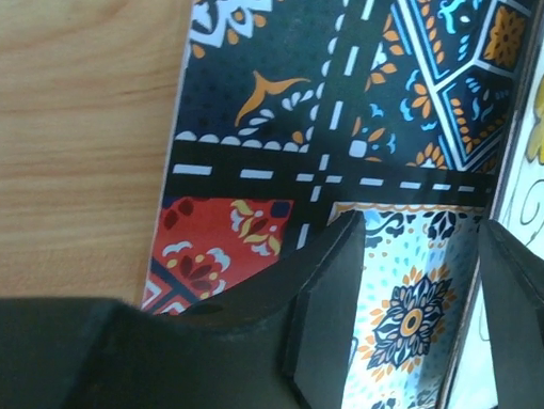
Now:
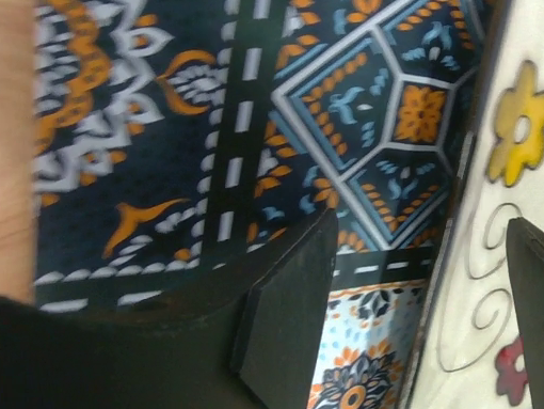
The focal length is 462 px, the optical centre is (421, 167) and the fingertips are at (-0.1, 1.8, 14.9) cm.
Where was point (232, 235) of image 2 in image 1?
[339, 126]
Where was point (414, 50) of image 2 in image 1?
out of view
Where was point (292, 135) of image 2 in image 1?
[404, 33]
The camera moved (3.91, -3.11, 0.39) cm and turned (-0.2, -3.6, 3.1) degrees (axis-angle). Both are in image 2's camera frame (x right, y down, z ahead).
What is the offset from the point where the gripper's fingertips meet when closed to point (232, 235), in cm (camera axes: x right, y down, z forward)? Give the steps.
Match in image 1: (339, 126)
Lens distortion: small
Without the rotation = (339, 126) rotated by (0.2, 3.6, -3.1) degrees = (367, 128)
Shift in x = 367 − 232 = 135 px
Pixels from centre = 367 − 421 = -54 px
Depth = (focal length × move right − pixels from centre × move ahead) ÷ shift = (462 × 3.91 − (-54) × 0.39) ÷ 135 = (1806.42 − (-21.06)) ÷ 135 = 1827.48 ÷ 135 = 13.5 cm
Right of the camera = (x − centre x) × depth ÷ focal length = (232 − 421) × 13.5 ÷ 462 = -5.5 cm
Down from the camera = (y − centre y) × depth ÷ focal length = (235 − 167) × 13.5 ÷ 462 = 2.0 cm
From the fingertips = (right, down, depth) − fingertips = (-5.5, 2.0, 13.5) − (-0.1, 1.8, 14.9) = (-5.4, 0.2, -1.4) cm
Between the fingers? no
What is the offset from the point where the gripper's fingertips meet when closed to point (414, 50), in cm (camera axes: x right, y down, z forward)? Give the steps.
Match in image 1: out of view, so can't triangulate
Estimated depth ≈ 15.1 cm
Right of the camera = (x − centre x) × depth ÷ focal length = (414 − 421) × 15.1 ÷ 462 = -0.2 cm
Down from the camera = (y − centre y) × depth ÷ focal length = (50 − 167) × 15.1 ÷ 462 = -3.8 cm
From the fingertips = (right, down, depth) − fingertips = (-0.2, -3.8, 15.1) − (-0.1, 1.8, 14.9) = (-0.1, -5.6, 0.2) cm
Between the fingers? no
